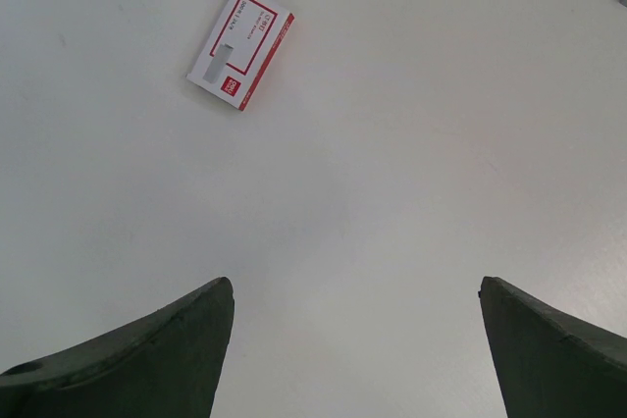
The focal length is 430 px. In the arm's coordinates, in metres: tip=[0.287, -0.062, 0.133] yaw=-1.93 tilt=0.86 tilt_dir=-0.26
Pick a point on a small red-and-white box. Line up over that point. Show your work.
Small red-and-white box: at (253, 22)
Going straight down, the gripper lands at: (380, 260)
Gap right in the image: about -0.078 m
Gap up in the image: about 0.150 m
Image right, in the arm's axes = (cos(yaw), sin(yaw)) = (cos(-1.93), sin(-1.93)) = (-0.352, -0.936)
Image up, in the arm's axes = (-sin(yaw), cos(yaw)) = (0.936, -0.352)
Move = gap right * image right + gap up * image up = -0.078 * (-0.352, -0.936) + 0.150 * (0.936, -0.352) = (0.168, 0.020) m
Goal = tip + move = (0.287, -0.062) + (0.168, 0.020) = (0.455, -0.042) m
Distance to move = sqrt(0.168^2 + 0.020^2) = 0.169 m
Lined up before moving (within 0.02 m)? 0.169 >= 0.02, so no
